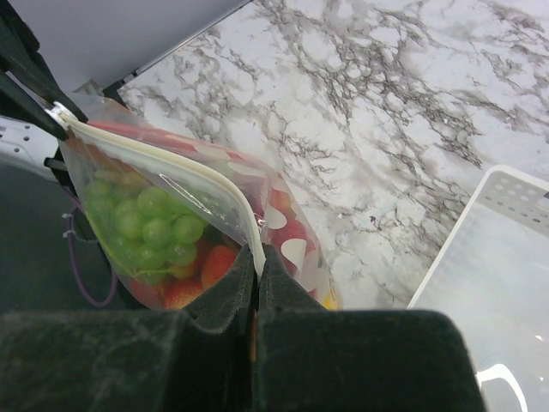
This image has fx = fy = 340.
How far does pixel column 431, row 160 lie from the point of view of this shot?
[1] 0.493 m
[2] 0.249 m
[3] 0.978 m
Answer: 1
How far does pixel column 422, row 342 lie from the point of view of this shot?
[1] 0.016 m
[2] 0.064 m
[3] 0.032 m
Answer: 3
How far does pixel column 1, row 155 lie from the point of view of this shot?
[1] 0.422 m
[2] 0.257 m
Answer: 1
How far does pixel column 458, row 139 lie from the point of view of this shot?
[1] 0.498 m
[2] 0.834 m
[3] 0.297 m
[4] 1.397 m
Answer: 1
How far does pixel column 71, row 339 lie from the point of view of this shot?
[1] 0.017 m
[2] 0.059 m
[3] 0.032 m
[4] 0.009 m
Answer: 3
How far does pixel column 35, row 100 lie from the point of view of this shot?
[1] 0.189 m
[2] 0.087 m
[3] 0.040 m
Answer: 1
